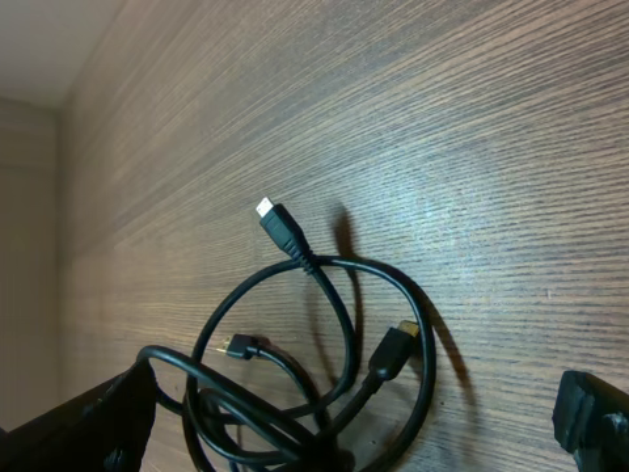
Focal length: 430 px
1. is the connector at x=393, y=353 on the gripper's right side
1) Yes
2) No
1) Yes
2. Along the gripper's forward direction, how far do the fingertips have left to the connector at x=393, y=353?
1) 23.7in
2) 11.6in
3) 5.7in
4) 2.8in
4) 2.8in
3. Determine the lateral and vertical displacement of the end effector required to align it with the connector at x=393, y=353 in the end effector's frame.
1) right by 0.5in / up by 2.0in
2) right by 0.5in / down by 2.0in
2) right by 0.5in / down by 2.0in
